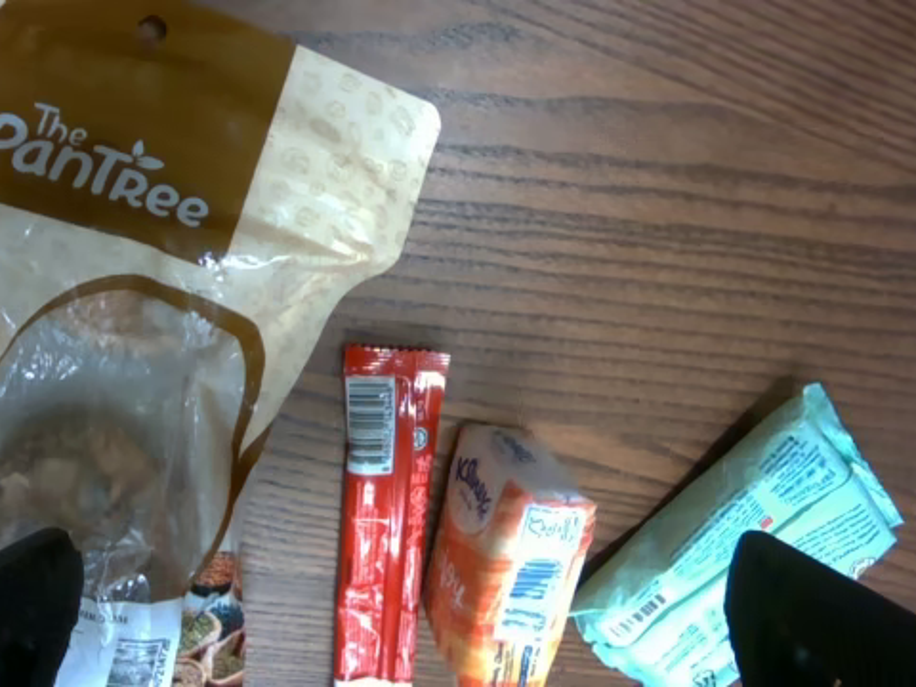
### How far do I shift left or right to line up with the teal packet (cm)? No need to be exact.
right 14 cm

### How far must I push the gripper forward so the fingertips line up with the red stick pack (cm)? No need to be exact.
approx. 10 cm

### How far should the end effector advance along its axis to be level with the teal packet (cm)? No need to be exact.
approx. 11 cm

